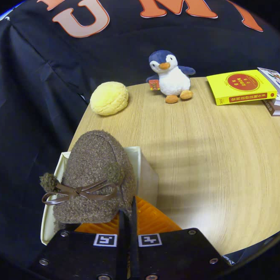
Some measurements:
Question: the wooden table located at x=224, y=161 or the penguin plush located at x=170, y=77 nearer to camera
Answer: the wooden table

Question: quick q: the yellow bun-shaped plush located at x=109, y=98 farther from cam than the brown fuzzy shoe located at x=96, y=174?
Answer: yes

Question: Find the depth of the surface at x=228, y=196. Round it.
Answer: around 27 cm

Question: Can you tell me which is farther away, the surface at x=119, y=230 or the surface at x=67, y=50?
Answer: the surface at x=67, y=50

Question: Depth reading at the surface at x=209, y=207? Round it.
Answer: around 27 cm

Question: Which one is farther, camera-wise: the surface at x=85, y=83 or the surface at x=106, y=173?
Answer: the surface at x=85, y=83

